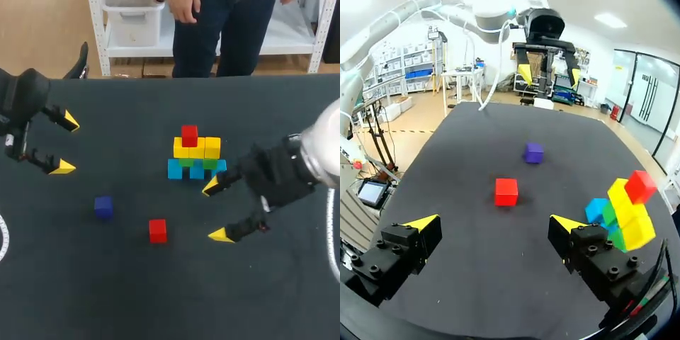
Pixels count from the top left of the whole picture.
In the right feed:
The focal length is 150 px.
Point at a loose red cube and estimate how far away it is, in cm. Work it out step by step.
Location: (506, 191)
Opposite edges: (506, 177), (506, 206)
Span in pixels = 206 - 177 = 29 px
Actual span ≈ 4.2 cm
Distance from the camera = focal length × actual span / span in pixels = 150 × 4.2 / 29 = 21.7 cm
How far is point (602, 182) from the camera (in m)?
0.272
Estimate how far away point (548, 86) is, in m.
2.149
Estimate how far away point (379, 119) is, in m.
2.064
